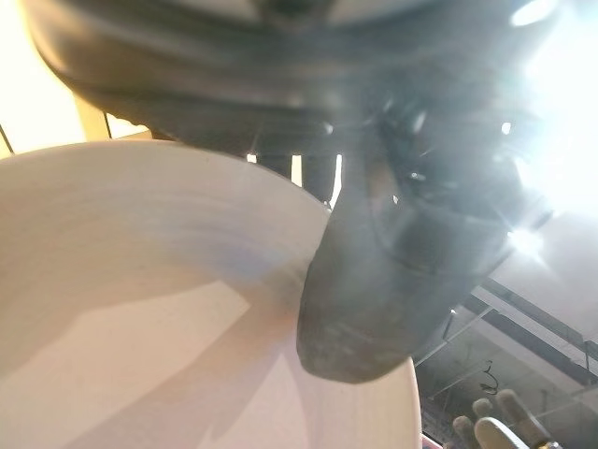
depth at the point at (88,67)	5 centimetres
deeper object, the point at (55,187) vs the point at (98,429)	the point at (98,429)
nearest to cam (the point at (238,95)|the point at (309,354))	the point at (238,95)
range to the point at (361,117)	5 centimetres
